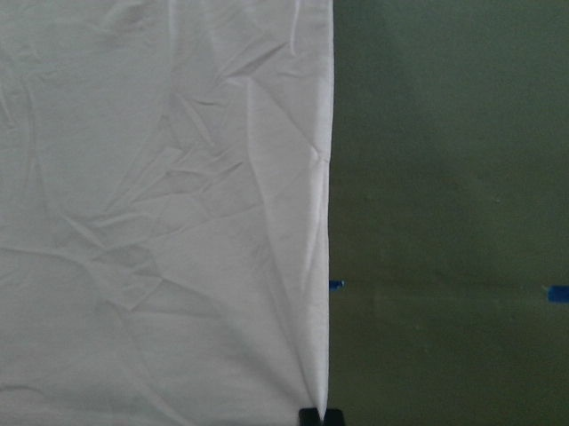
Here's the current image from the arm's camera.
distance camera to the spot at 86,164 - 28.9 centimeters.
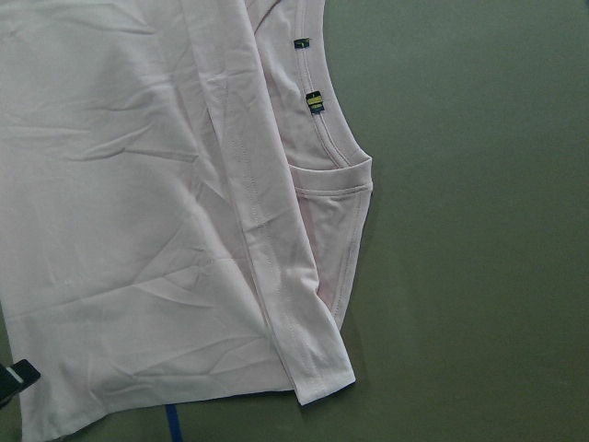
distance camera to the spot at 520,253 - 31.3 centimeters.
